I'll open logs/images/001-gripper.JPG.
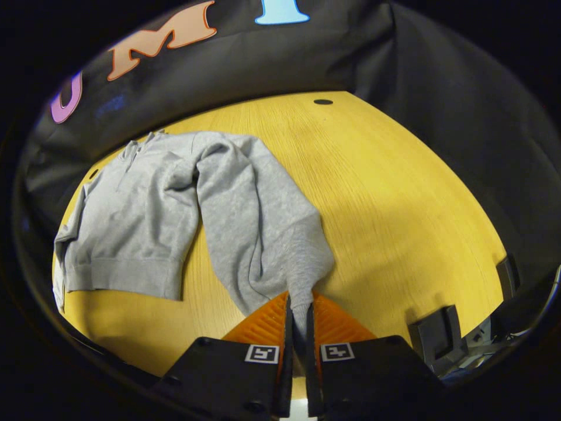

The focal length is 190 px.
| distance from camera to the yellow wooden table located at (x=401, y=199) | 211 mm. |
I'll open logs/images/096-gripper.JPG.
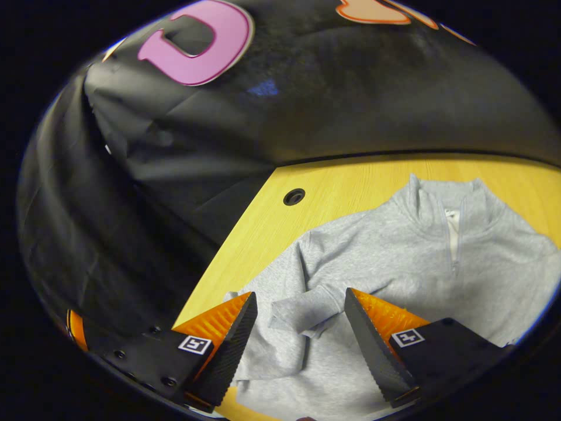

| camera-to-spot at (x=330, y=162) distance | 436 mm. |
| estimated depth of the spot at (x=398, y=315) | 80 mm. |
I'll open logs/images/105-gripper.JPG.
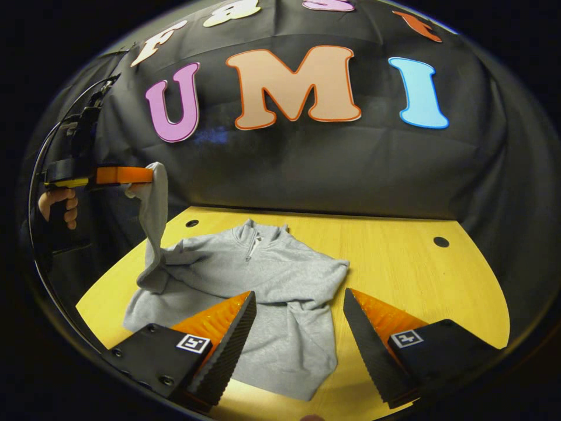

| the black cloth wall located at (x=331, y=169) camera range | 525 mm. |
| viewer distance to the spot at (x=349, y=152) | 484 mm. |
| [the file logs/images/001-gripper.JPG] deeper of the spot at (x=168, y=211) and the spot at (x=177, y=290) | The spot at (x=168, y=211). |
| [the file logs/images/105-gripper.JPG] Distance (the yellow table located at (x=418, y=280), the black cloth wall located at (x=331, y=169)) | 414 mm. |
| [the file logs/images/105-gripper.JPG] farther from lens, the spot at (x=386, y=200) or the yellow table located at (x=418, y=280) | The spot at (x=386, y=200). |
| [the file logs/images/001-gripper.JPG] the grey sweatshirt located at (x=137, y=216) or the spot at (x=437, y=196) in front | The spot at (x=437, y=196). |
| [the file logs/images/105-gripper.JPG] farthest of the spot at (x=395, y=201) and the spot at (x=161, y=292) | The spot at (x=395, y=201). |
